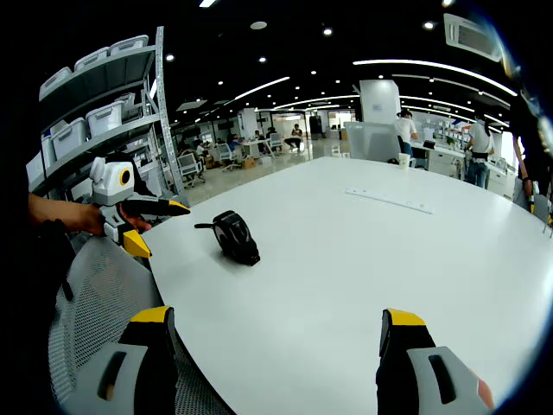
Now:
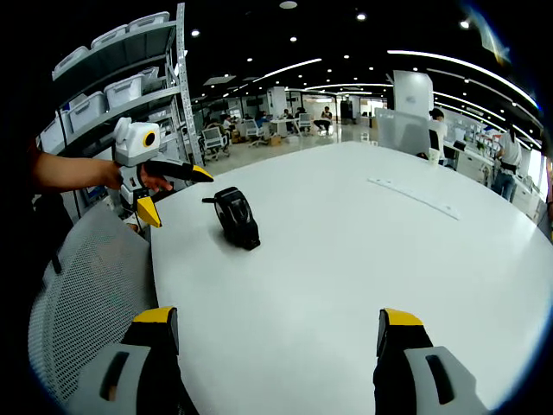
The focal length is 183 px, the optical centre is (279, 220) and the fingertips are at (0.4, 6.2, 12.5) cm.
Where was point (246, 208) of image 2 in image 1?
[245, 228]
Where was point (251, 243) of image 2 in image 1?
[252, 259]
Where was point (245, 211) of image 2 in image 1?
[245, 231]
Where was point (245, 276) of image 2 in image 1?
[249, 290]
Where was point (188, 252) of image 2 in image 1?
[192, 273]
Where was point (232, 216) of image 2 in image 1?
[233, 237]
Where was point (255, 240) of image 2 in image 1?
[256, 256]
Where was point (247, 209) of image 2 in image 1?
[246, 229]
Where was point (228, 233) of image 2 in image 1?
[228, 252]
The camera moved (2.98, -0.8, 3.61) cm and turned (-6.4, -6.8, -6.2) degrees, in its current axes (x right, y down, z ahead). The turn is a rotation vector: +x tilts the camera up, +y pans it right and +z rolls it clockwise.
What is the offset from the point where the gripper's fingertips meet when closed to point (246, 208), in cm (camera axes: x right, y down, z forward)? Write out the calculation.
In image 1: (245, 228)
Lens distortion: small
With the camera's turn undone = (245, 228) rotated by (6.4, 6.8, 6.2) degrees = (267, 205)
Shift in x = 267 - 246 = 21 px
Pixels from centre = 267 - 279 = -12 px
Depth = (focal length × move right - pixels from centre × move ahead) / shift = (183 × 2.98 - (-12) × 3.61) / 21 = (545.34 - (-43.32)) / 21 = 588.66 / 21 = 28.0 cm
Right of the camera = (x - centre x) × depth / focal length = (246 - 279) × 28.0 / 183 = -5.0 cm
Down from the camera = (y - centre y) × depth / focal length = (208 - 220) × 28.0 / 183 = -1.8 cm
Offset = (right, down, depth) - fingertips = (-5.0, -1.8, 28.0) - (0.4, 6.2, 12.5) = (-5.4, -8.0, 15.5) cm
Between the fingers? no
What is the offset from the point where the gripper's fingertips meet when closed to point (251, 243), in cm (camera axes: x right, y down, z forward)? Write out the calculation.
In image 1: (252, 259)
Lens distortion: small
With the camera's turn undone = (252, 259) rotated by (6.4, 6.8, 6.2) degrees = (271, 236)
Shift in x = 271 - 251 = 20 px
Pixels from centre = 271 - 279 = -8 px
Depth = (focal length × move right - pixels from centre × move ahead) / shift = (183 × 2.98 - (-8) × 3.61) / 20 = (545.34 - (-28.88)) / 20 = 574.22 / 20 = 28.7 cm
Right of the camera = (x - centre x) × depth / focal length = (251 - 279) × 28.7 / 183 = -4.4 cm
Down from the camera = (y - centre y) × depth / focal length = (243 - 220) × 28.7 / 183 = 3.6 cm
Offset = (right, down, depth) - fingertips = (-4.4, 3.6, 28.7) - (0.4, 6.2, 12.5) = (-4.8, -2.6, 16.2) cm
Between the fingers? no
